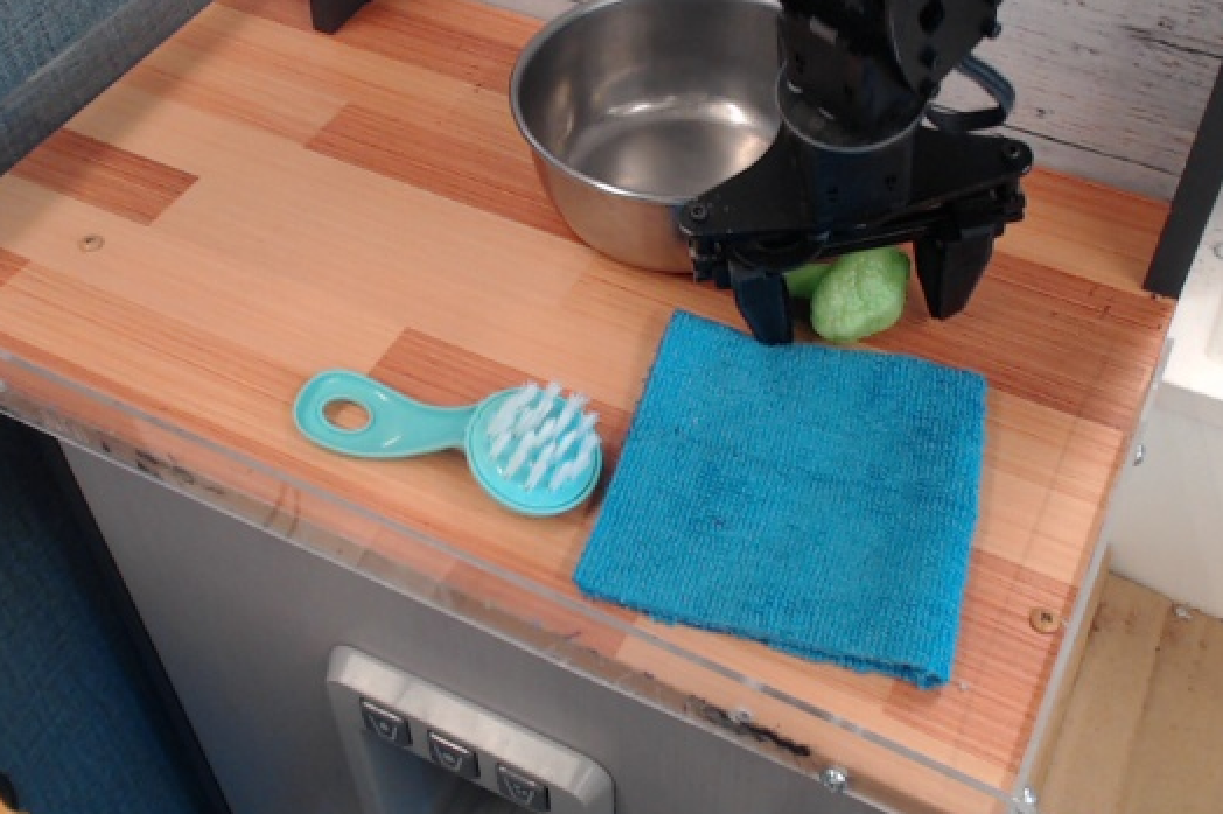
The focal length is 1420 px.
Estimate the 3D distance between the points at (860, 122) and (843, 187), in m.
0.03
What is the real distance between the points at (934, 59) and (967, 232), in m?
0.09
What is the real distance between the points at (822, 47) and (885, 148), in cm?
3.3
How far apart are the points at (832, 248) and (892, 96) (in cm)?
7.9
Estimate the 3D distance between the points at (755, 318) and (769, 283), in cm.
2.0
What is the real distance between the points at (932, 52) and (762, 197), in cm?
8.5
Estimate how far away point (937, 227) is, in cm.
42.7
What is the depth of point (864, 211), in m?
0.40
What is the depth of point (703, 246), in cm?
42.0
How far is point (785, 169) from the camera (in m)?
0.42
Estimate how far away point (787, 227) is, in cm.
40.6
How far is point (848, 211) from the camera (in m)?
0.40
